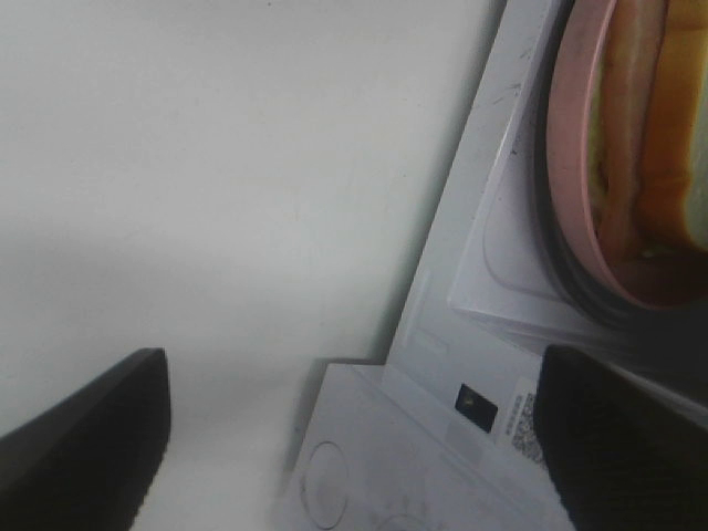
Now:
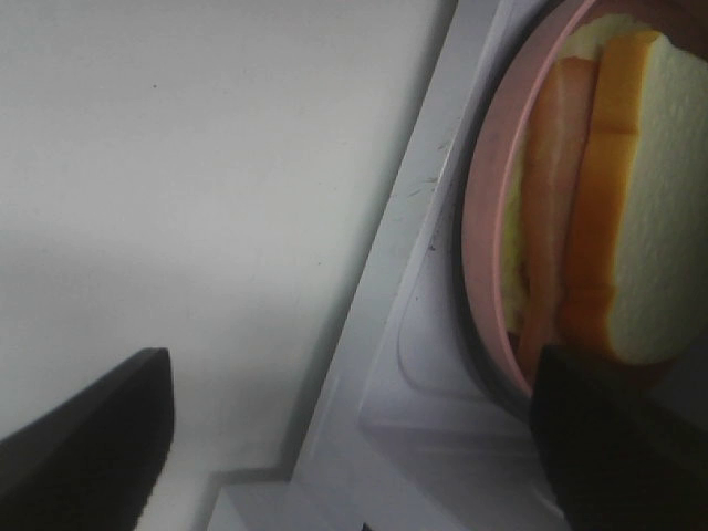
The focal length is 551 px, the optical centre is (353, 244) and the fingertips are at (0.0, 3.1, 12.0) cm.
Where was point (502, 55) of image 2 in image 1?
out of view
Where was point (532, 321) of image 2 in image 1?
[610, 216]
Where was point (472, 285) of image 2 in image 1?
[558, 176]
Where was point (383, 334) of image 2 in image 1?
[470, 230]
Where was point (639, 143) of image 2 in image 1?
out of view
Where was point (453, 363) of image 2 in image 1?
[533, 265]
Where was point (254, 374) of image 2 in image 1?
[350, 273]
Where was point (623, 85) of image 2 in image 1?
out of view
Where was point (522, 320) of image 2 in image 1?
[600, 216]
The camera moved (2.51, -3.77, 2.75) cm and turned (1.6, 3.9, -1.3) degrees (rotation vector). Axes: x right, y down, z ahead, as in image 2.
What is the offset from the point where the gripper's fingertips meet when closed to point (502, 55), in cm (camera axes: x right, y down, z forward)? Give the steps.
Match in image 1: out of view, so can't triangulate
Estimated depth ~ 24.6 cm
Right of the camera = (x - centre x) * depth / focal length = (502 - 353) * 24.6 / 551 = 6.7 cm
Down from the camera = (y - centre y) * depth / focal length = (55 - 244) * 24.6 / 551 = -8.4 cm
Offset = (right, down, depth) - fingertips = (6.7, -8.4, 24.6) - (0.0, 3.1, 12.0) = (6.7, -11.5, 12.6) cm
If I closed now, would that point be between the fingertips? no
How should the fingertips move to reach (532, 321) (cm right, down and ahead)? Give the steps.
Match in image 1: (610, 216)
Lens distortion: small
Without the rotation = (610, 216) rotated by (-1.6, -3.9, 1.3) degrees = (566, 237)
Disparity in y = 237 - 321 = -84 px
Pixels from centre = 237 - 244 = -7 px
Depth = (focal length * move down - pixels from centre * move ahead) / disparity = (551 * (-3.77) - (-7) * 2.75) / (-84) = (-2077.27 - (-19.25)) / (-84) = -2058.02 / (-84) = 24.5 cm
Right of the camera = (x - centre x) * depth / focal length = (532 - 353) * 24.5 / 551 = 8.0 cm
Down from the camera = (y - centre y) * depth / focal length = (321 - 244) * 24.5 / 551 = 3.4 cm
Offset = (right, down, depth) - fingertips = (8.0, 3.4, 24.5) - (0.0, 3.1, 12.0) = (8.0, 0.3, 12.5) cm
If I closed now, would that point be between the fingertips? no
